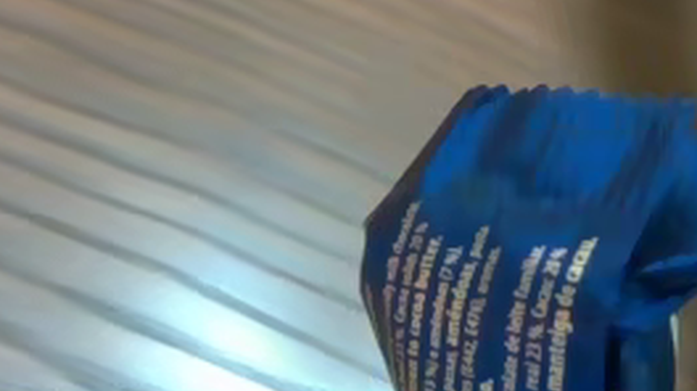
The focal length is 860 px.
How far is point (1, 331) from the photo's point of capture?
0.23 meters

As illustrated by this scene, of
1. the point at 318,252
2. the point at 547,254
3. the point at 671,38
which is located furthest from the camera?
the point at 318,252

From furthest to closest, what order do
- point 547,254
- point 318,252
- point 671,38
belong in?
point 318,252
point 671,38
point 547,254

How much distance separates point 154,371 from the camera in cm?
23.3

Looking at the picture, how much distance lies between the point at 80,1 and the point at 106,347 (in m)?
0.09

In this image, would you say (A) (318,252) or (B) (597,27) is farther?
(A) (318,252)

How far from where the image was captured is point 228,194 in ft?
0.72

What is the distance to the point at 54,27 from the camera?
21.8 centimetres

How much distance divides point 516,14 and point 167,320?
0.378 feet

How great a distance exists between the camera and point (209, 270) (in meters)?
0.23

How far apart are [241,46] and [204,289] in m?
0.06

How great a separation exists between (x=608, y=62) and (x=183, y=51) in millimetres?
101

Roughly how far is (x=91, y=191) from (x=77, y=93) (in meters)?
0.02

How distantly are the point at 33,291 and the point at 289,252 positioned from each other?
63 millimetres

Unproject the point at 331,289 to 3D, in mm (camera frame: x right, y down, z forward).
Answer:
(-3, 23, 222)

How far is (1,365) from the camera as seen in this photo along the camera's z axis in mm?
237

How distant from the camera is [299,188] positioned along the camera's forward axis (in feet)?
0.71

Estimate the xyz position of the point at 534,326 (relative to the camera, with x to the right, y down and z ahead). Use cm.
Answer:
(1.4, 1.0, 6.2)

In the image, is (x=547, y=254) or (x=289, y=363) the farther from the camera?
(x=289, y=363)

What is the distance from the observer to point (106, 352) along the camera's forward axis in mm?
233

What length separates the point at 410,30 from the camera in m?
0.21

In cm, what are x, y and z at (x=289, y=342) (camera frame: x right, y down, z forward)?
(-1.4, 3.7, 22.6)
